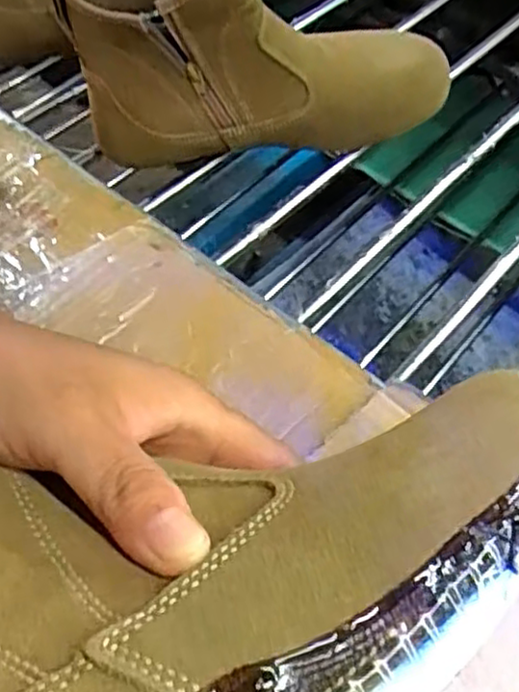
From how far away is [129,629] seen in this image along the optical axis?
0.523 ft

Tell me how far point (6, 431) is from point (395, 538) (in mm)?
106

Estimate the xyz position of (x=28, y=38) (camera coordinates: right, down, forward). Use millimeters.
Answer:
(-183, -244, 544)

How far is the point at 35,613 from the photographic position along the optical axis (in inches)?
6.83

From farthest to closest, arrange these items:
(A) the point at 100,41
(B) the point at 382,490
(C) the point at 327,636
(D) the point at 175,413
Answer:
(A) the point at 100,41 > (D) the point at 175,413 > (B) the point at 382,490 > (C) the point at 327,636

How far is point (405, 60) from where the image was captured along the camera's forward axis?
1.636 ft

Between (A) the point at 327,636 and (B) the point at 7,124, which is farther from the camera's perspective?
(B) the point at 7,124

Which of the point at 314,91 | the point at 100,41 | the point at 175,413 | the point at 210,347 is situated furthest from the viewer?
the point at 314,91

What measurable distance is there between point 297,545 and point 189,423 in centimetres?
7.1

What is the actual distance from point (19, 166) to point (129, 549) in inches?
13.73

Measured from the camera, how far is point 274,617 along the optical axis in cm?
15.7

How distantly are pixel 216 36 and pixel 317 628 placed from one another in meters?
0.379

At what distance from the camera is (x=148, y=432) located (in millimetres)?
221

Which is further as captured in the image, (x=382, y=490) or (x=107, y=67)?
(x=107, y=67)

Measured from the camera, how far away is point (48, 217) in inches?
17.14

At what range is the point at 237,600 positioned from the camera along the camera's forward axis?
0.161 m

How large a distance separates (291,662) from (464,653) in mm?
66

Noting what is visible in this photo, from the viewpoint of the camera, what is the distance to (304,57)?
0.469 meters

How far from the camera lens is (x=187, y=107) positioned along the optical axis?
454 mm

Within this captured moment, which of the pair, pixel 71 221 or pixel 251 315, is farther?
pixel 71 221

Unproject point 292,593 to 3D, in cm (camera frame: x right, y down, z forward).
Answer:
(0.7, 5.4, 16.0)

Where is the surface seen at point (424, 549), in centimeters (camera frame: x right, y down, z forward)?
(3.8, 4.6, 16.5)

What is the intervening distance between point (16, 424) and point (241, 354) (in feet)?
0.634
